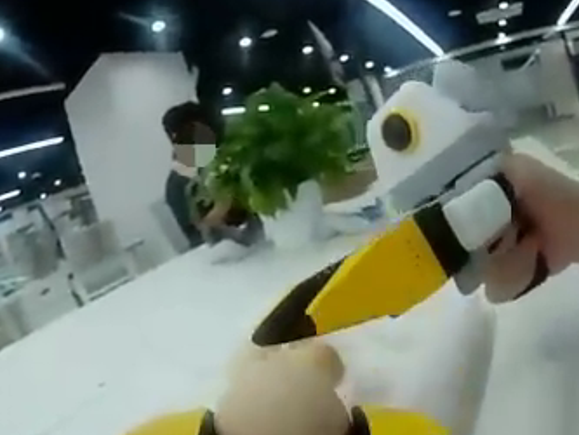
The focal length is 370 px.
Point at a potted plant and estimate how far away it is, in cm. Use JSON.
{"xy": [289, 143], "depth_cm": 67.9}
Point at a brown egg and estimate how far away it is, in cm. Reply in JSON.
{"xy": [282, 421], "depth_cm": 8.8}
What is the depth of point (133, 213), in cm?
336.7
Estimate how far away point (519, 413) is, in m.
0.166
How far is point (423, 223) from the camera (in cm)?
12.5
